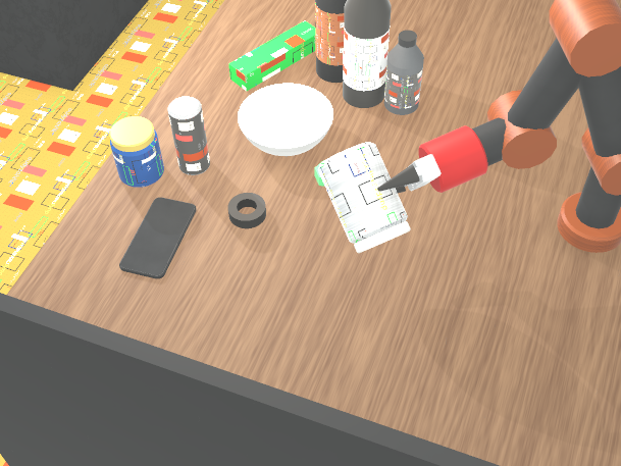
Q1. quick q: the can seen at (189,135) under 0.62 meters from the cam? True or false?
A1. false

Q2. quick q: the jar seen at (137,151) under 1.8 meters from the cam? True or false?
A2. true

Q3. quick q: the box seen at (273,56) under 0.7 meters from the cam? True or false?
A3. false

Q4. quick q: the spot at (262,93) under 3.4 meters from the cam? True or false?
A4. true

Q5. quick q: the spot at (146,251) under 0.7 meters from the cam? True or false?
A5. false

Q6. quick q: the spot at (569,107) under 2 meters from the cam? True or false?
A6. true

